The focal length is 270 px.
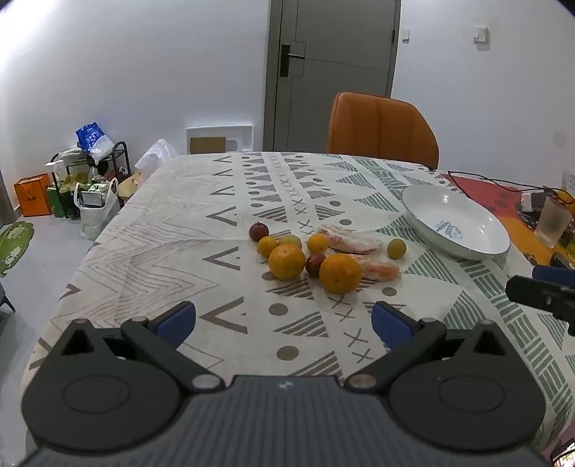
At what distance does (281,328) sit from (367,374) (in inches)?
7.11

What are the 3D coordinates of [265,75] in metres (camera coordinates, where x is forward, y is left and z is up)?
(1.500, 0.128, 1.072)

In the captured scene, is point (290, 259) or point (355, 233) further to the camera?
point (355, 233)

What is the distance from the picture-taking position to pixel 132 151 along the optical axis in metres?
1.643

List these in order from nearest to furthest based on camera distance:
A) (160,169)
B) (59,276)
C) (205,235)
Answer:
(205,235) < (160,169) < (59,276)

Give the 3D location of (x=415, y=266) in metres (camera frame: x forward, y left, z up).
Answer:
(0.315, -0.168, -0.034)

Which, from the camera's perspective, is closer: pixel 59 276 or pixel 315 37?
pixel 59 276

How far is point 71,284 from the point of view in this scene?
9.47 inches

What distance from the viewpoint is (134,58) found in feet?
4.145

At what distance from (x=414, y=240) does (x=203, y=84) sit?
5.495ft

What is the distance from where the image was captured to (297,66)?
1.483 meters

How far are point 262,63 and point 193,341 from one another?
1743 millimetres

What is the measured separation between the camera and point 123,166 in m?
1.658

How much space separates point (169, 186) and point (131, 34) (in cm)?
165.8

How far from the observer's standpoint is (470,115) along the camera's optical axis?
95.4 cm

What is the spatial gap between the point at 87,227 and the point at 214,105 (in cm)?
118.1

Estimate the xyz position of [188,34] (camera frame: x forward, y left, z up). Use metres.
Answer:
(1.251, 0.616, 1.318)

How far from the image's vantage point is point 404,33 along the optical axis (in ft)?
4.198

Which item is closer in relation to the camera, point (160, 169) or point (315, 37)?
point (160, 169)

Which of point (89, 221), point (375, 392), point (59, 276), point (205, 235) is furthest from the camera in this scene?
point (89, 221)

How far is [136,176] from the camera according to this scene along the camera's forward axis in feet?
5.169

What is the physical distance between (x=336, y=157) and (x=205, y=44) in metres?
1.408

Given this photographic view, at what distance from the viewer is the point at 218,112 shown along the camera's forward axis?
1609 mm
